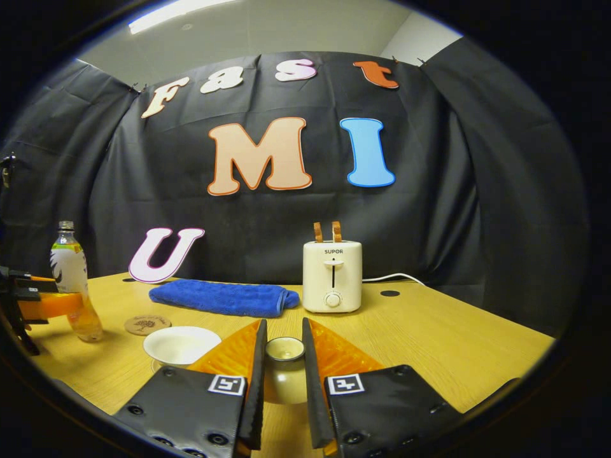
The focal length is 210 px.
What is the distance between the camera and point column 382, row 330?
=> 30.6 cm
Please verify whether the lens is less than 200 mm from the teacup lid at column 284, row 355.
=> Yes
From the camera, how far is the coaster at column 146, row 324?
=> 24.9 cm
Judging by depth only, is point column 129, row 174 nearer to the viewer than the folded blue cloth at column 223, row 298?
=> No
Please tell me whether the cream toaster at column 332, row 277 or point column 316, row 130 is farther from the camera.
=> Point column 316, row 130
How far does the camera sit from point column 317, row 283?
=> 41.7 cm
